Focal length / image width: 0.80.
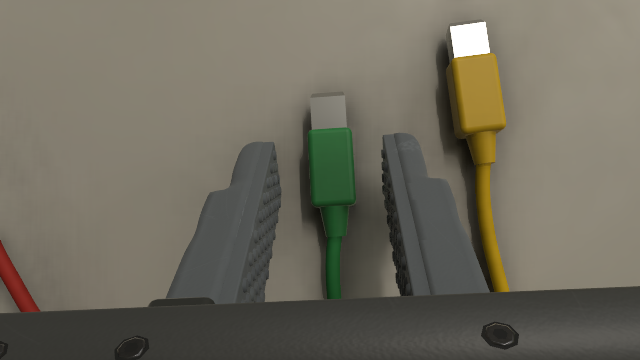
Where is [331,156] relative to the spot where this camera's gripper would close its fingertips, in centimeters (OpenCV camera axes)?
(0.1, -0.3, 0.6)

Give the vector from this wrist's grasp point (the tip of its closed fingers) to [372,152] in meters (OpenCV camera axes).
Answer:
(0.015, -0.005, 0.018)

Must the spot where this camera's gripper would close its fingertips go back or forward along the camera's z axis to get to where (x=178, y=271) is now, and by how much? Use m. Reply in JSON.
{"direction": "back", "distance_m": 0.057}

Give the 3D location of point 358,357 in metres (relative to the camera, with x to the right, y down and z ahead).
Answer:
(0.005, 0.023, 0.067)

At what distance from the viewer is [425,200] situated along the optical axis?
12.1 centimetres

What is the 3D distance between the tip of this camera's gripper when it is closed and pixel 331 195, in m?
0.011

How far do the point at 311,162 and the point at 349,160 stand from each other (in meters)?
0.013

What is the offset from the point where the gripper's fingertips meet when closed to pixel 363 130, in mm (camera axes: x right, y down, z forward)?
(12, -13, 19)

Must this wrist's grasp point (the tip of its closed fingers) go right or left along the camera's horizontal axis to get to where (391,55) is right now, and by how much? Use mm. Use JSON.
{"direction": "right", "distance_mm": 22}

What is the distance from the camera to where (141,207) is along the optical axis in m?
0.186

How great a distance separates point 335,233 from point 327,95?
0.047 metres

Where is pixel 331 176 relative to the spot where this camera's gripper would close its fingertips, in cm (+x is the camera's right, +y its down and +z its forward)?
(0.1, 0.3, 0.5)

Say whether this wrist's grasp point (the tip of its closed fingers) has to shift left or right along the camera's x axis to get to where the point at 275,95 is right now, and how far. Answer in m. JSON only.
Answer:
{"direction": "left", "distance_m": 0.019}

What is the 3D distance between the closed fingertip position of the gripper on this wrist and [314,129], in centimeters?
1.6

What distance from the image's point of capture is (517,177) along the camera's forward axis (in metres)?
0.177

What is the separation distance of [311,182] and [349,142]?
1.8 centimetres

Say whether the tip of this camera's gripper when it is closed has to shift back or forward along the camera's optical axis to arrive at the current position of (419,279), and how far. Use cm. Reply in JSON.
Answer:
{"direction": "back", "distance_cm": 6.5}

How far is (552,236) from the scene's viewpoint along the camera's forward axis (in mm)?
175

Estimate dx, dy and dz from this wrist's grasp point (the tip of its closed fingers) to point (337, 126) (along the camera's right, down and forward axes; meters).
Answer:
(0.003, -0.013, 0.009)

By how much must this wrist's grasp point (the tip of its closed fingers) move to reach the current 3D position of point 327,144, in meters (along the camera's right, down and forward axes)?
(-0.001, -0.007, 0.006)
